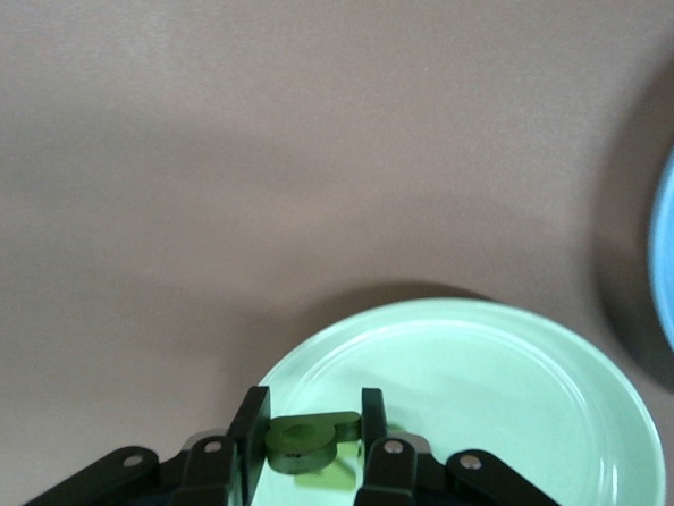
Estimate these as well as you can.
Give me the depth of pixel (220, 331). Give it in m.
0.214 m
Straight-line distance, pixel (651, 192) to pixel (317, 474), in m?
0.199 m
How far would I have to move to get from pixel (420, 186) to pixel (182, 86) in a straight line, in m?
0.112 m
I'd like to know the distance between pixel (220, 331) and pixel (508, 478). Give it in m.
0.149 m
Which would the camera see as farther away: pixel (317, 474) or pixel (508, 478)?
Pixel (317, 474)
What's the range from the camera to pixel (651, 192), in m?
0.187 m
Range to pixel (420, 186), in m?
0.193 m
